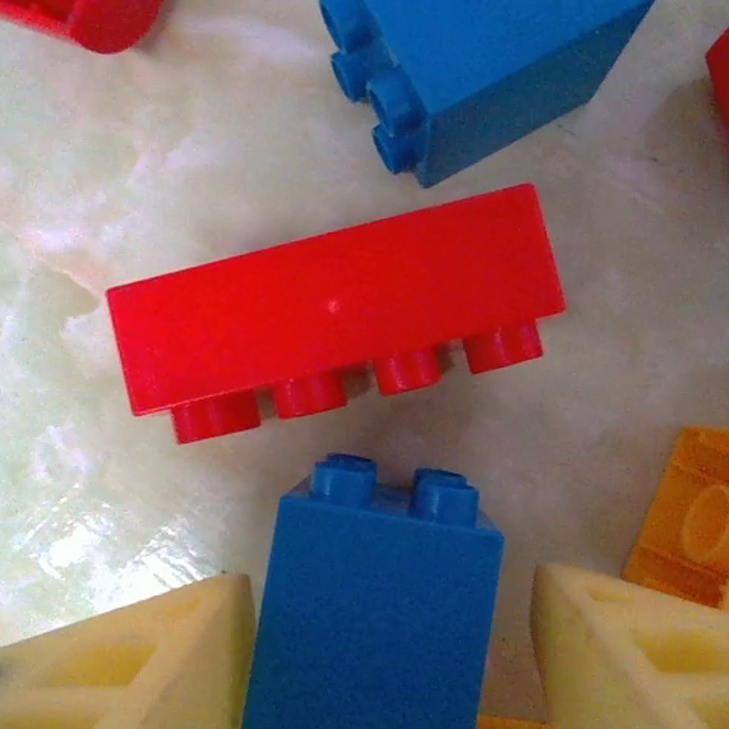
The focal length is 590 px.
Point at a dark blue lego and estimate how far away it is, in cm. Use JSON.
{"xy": [374, 623], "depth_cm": 8.0}
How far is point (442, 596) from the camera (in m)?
0.08
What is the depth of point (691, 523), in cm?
9.6
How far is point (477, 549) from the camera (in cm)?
8.0
